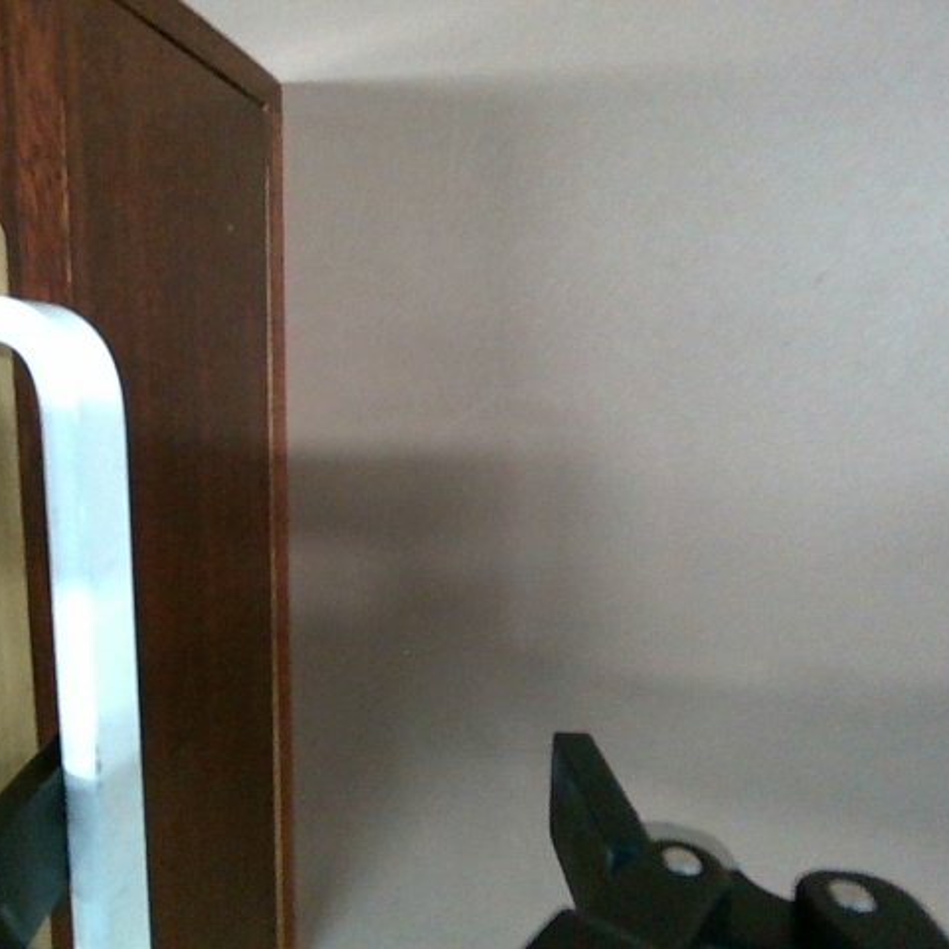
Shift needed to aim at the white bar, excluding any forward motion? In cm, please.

Move the gripper 3.8 cm to the left and 8.6 cm up.

